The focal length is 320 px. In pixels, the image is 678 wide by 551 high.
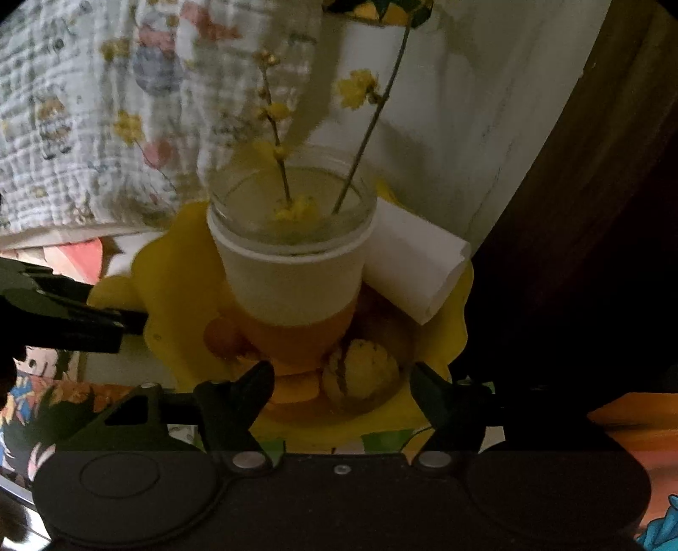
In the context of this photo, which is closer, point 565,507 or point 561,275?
point 565,507

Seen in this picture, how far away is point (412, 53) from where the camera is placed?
0.570 feet

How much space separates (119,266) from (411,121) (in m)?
0.32

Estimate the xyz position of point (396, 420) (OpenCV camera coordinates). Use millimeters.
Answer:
(28, 66, 152)

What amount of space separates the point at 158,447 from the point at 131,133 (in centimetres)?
21.9

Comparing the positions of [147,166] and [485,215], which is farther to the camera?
[485,215]

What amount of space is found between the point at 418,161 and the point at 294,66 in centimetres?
14.0

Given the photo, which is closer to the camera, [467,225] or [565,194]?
[565,194]

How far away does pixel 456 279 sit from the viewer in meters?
0.19

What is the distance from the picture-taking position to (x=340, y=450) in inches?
8.83

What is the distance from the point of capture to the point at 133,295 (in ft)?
0.74

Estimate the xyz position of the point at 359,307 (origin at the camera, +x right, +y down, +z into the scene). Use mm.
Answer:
(11, 10, 211)

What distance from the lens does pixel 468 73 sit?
18.7cm

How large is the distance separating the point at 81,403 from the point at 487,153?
1.386ft

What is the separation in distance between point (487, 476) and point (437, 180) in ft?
0.90

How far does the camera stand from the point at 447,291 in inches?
7.68

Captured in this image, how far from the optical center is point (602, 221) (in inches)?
5.52

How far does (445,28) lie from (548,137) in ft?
0.35

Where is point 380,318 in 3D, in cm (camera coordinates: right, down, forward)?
(2.5, 1.7, 20.9)

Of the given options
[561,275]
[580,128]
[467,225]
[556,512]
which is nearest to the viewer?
[556,512]

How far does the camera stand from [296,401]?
0.632 ft

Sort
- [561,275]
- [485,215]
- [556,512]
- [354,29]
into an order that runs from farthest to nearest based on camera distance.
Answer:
[485,215]
[561,275]
[354,29]
[556,512]

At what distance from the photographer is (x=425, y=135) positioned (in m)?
0.24
